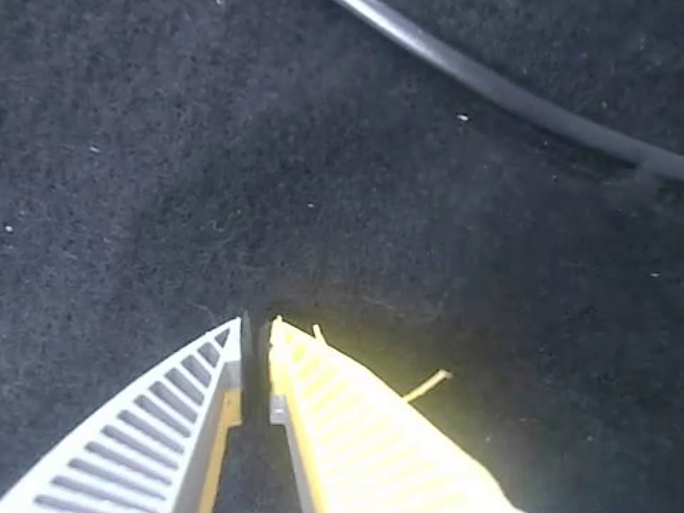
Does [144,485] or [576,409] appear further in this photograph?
[576,409]

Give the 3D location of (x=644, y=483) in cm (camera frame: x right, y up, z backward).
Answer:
(5.8, -4.3, -12.8)

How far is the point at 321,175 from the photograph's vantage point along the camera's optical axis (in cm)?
12.1

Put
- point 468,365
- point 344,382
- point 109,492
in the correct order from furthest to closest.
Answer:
point 468,365, point 344,382, point 109,492

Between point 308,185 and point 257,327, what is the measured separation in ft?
0.094

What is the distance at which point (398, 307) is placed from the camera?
0.124 metres

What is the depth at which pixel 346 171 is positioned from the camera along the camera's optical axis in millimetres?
121

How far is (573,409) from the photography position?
126mm

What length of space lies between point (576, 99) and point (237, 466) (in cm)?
9.4

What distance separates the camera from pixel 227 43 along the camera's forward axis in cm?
11.7

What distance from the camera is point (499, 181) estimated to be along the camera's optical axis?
0.398ft

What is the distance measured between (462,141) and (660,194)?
0.123 feet

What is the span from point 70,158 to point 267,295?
0.045 m

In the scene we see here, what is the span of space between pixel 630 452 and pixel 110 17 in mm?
127

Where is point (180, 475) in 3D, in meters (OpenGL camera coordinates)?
(-0.021, -0.028, -0.084)

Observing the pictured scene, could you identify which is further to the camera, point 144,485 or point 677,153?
point 677,153

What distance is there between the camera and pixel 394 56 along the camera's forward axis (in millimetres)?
118

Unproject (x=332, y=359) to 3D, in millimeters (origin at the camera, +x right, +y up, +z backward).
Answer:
(-2, -17, -109)

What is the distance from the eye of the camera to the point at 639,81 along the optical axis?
0.392 feet

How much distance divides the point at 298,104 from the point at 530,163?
0.145 feet

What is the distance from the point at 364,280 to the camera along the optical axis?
0.404 feet

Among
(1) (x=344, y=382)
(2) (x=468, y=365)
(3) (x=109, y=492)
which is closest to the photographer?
(3) (x=109, y=492)
